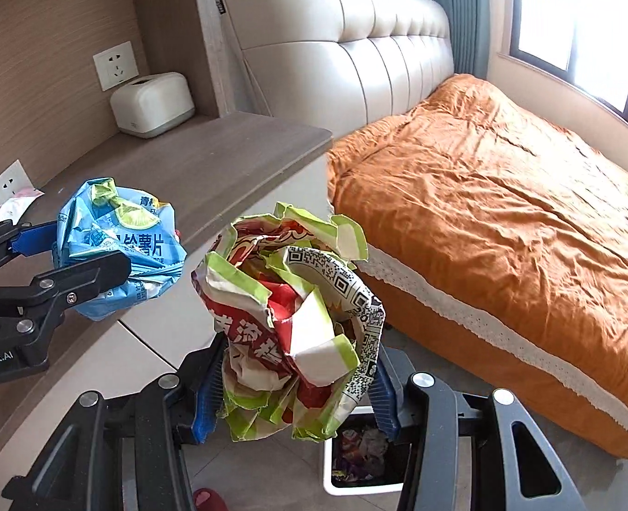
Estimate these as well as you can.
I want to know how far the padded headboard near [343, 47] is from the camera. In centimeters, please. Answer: 61.8 cm
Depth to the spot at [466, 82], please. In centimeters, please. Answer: 121.7 cm
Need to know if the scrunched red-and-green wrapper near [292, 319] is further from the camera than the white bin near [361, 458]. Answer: no
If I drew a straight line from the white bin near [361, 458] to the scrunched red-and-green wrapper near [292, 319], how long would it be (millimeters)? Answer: 817 mm
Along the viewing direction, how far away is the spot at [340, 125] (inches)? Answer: 27.2 in
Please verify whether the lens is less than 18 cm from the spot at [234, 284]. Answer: yes
